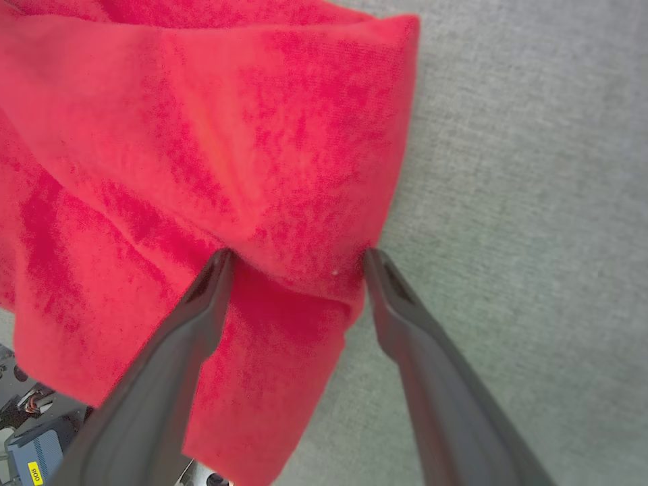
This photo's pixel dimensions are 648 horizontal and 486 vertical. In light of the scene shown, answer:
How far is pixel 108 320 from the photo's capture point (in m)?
0.13

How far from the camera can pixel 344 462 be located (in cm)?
13.7

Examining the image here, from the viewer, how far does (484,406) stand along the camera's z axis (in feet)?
0.21

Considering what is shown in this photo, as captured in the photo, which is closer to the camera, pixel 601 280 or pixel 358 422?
pixel 601 280

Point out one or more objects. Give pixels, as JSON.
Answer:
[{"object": "garment", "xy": [201, 135]}]

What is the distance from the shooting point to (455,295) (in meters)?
0.12

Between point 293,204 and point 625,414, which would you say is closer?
point 293,204

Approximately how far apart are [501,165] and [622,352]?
7.4 cm

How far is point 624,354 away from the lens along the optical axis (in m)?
0.11

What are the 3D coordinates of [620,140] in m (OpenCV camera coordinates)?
(0.092, -0.032, 0.107)

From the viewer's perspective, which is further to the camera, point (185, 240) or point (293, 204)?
point (185, 240)

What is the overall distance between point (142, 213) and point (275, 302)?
0.06 meters

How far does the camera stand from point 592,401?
11.8 cm

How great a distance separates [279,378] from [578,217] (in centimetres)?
11.4

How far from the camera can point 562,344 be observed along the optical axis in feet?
0.38

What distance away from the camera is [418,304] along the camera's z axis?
0.09 meters

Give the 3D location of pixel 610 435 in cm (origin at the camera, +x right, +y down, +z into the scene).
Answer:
(10.0, 6.7, 11.8)
